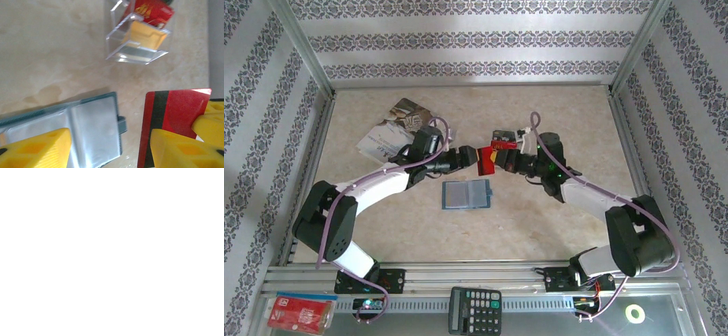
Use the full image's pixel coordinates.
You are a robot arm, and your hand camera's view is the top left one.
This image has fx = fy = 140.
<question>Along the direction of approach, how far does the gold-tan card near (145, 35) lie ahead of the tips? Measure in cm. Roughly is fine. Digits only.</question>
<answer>15</answer>
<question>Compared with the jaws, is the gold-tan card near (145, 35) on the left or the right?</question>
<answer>right</answer>
